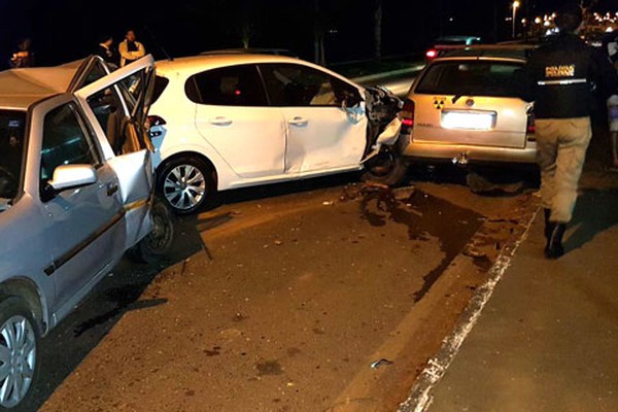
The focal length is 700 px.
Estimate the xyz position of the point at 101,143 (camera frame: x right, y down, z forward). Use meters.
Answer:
(-1.43, -0.43, 4.80)

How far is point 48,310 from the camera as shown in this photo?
12.7 feet

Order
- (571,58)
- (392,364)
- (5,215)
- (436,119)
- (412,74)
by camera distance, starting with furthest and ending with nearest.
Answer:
(412,74)
(436,119)
(571,58)
(392,364)
(5,215)

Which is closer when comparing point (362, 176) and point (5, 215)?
point (5, 215)

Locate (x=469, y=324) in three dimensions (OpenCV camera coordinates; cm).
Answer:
(101, 75, 440)

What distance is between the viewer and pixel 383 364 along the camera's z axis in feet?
13.8

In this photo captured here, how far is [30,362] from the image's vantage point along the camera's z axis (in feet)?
12.1

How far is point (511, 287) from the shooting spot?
16.2ft

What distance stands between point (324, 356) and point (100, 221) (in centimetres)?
169

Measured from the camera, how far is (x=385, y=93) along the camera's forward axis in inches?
336

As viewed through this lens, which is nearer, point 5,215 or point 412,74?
point 5,215

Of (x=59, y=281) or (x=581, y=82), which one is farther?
(x=581, y=82)

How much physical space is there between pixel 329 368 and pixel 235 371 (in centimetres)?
56

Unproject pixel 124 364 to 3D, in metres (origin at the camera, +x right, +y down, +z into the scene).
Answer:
(-1.12, 0.95, 4.20)

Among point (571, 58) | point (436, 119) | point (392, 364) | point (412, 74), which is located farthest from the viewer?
point (412, 74)

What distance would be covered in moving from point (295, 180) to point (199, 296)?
10.1ft

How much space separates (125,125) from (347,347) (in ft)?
7.94

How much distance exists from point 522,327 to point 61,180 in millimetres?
2909

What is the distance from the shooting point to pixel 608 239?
5.88 meters

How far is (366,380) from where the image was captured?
4.02m

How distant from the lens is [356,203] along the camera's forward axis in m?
7.61

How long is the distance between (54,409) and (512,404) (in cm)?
240

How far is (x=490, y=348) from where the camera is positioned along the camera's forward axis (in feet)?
13.4
